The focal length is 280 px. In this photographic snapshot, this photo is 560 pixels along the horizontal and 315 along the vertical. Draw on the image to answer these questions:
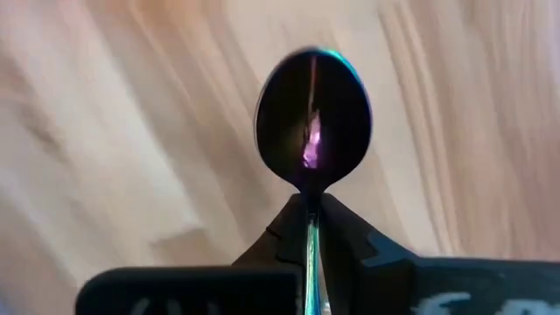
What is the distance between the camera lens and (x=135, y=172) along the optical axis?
0.138 metres

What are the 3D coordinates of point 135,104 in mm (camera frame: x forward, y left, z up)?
(127, 67, 24)

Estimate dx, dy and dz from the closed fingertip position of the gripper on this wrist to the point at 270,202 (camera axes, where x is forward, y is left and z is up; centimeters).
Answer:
(2.6, 1.7, -0.2)

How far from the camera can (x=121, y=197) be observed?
0.143 metres

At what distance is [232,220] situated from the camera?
140mm

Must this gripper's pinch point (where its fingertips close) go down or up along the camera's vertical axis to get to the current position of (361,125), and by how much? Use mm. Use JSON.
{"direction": "up", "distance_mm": 30}

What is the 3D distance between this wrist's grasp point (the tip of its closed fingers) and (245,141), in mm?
43

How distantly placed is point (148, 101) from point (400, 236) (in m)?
0.131

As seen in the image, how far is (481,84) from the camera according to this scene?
111 millimetres

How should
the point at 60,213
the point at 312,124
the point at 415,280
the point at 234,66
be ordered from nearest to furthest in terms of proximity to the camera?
the point at 415,280 < the point at 312,124 < the point at 234,66 < the point at 60,213

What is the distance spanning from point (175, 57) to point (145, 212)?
7.8cm

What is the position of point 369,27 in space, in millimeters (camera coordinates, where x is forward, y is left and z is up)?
(109, -32, 50)

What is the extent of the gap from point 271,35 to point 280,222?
0.247ft

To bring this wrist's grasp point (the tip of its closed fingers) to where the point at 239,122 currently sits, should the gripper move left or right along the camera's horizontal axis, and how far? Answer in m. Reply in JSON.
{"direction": "left", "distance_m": 0.031}

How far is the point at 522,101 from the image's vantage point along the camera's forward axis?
0.111 meters

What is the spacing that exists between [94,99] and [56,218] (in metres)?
0.072

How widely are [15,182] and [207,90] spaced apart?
0.117 m

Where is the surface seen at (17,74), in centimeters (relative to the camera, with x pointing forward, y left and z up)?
(12.8, 12.2, 3.8)

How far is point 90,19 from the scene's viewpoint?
118 mm

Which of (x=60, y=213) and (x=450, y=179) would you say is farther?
(x=60, y=213)

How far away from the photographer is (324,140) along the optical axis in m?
0.096

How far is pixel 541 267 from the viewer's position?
35 mm

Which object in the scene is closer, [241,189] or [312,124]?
[312,124]

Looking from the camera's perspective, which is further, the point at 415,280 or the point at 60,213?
the point at 60,213

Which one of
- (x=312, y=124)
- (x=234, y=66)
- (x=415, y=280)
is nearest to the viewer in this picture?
(x=415, y=280)

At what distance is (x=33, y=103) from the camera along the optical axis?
132 mm

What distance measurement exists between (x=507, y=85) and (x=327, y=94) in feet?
0.246
